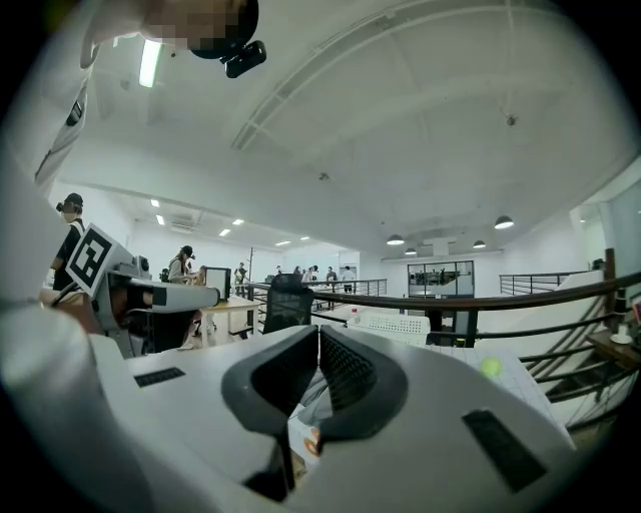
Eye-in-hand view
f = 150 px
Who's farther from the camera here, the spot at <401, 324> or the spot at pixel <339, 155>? spot at pixel <339, 155>
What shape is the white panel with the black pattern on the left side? The patterned panel is square.
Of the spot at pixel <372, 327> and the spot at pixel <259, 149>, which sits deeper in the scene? spot at pixel <259, 149>
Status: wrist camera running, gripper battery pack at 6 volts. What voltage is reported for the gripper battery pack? 6 volts
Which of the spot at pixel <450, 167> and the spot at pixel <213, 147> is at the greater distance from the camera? spot at pixel <450, 167>
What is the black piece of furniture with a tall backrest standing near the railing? An office chair
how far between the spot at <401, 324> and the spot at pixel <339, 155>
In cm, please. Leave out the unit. 306
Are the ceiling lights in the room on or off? The ceiling lights are on.
